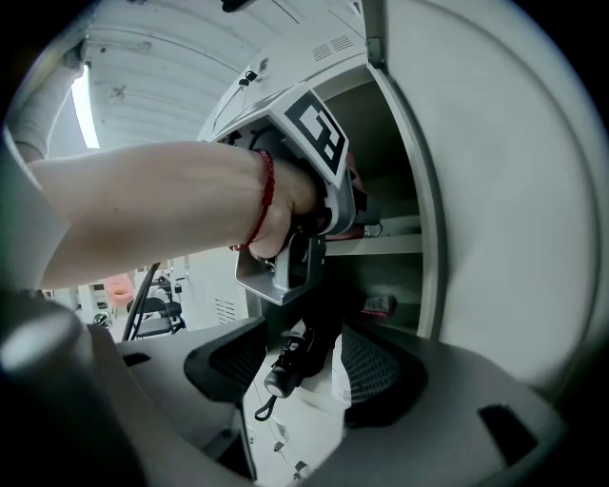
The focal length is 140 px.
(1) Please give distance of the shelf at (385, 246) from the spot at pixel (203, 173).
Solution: 17.6 cm
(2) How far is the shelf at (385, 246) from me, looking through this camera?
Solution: 15.2 cm
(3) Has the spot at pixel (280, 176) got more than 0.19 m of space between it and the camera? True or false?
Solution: false
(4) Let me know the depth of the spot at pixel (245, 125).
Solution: 8.4 cm
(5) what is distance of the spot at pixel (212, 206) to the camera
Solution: 6.7 cm
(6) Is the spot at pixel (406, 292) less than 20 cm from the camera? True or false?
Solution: false
